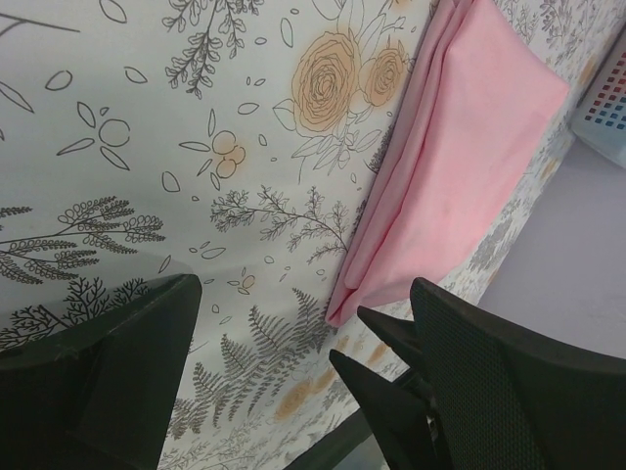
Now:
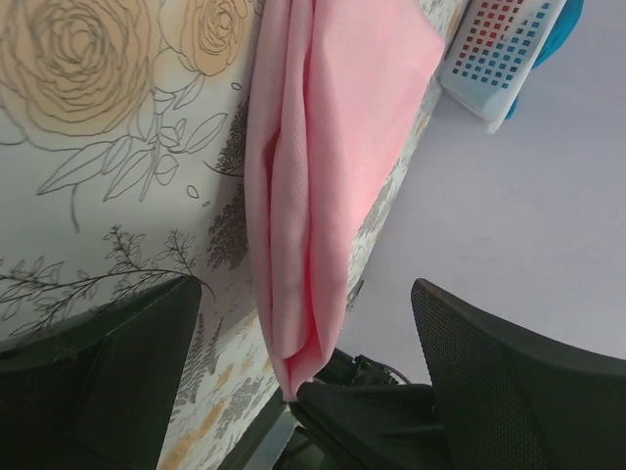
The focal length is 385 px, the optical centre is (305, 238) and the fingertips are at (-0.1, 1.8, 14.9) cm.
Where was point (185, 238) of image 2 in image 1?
[343, 209]
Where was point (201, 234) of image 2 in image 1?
[352, 210]
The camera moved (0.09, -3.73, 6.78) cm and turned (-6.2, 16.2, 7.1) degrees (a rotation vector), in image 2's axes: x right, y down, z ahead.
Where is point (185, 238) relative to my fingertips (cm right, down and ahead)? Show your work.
Same point in image 1: (343, 209)
Lens distortion: small
With the camera's turn undone = (343, 209) rotated by (6.2, -16.2, -7.1) degrees = (226, 168)
Parallax in y = 168 - 238 = -70 px
Pixels from centre = 168 - 238 = -70 px
Depth = (focal length * move down - pixels from centre * move ahead) / parallax = (385 * (-3.73) - (-70) * 6.78) / (-70) = (-1436.05 - (-474.6)) / (-70) = -961.45 / (-70) = 13.7 cm
Right of the camera = (x - centre x) * depth / focal length = (185 - 305) * 13.7 / 385 = -4.3 cm
Down from the camera = (y - centre y) * depth / focal length = (238 - 238) * 13.7 / 385 = 0.0 cm
Offset = (right, down, depth) - fingertips = (-4.3, 0.0, 13.7) - (-0.1, 1.8, 14.9) = (-4.2, -1.8, -1.2) cm
Between the fingers? no
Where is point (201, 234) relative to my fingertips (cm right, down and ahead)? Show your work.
Same point in image 1: (352, 210)
Lens distortion: small
With the camera's turn undone = (352, 210) rotated by (6.2, -16.2, -7.1) degrees = (236, 168)
Parallax in y = 168 - 234 = -66 px
Pixels from centre = 168 - 238 = -70 px
Depth = (focal length * move down - pixels from centre * move ahead) / parallax = (385 * (-3.73) - (-70) * 6.78) / (-66) = (-1436.05 - (-474.6)) / (-66) = -961.45 / (-66) = 14.6 cm
Right of the camera = (x - centre x) * depth / focal length = (201 - 305) * 14.6 / 385 = -3.9 cm
Down from the camera = (y - centre y) * depth / focal length = (234 - 238) * 14.6 / 385 = -0.2 cm
Offset = (right, down, depth) - fingertips = (-3.9, -0.2, 14.6) - (-0.1, 1.8, 14.9) = (-3.8, -2.0, -0.3) cm
Between the fingers? maybe
